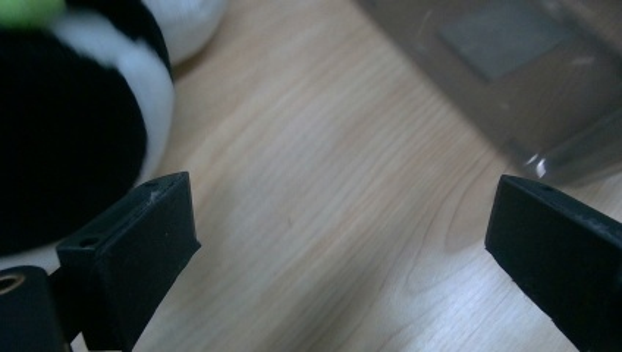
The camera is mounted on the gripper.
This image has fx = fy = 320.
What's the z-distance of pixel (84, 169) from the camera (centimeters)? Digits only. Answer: 10
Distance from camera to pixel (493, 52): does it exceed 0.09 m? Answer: yes
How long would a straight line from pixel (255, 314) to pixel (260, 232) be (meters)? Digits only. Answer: 0.04
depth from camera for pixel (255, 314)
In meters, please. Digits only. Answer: 0.14
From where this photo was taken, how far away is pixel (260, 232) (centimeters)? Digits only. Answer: 15
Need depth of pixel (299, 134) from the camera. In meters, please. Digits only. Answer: 0.17
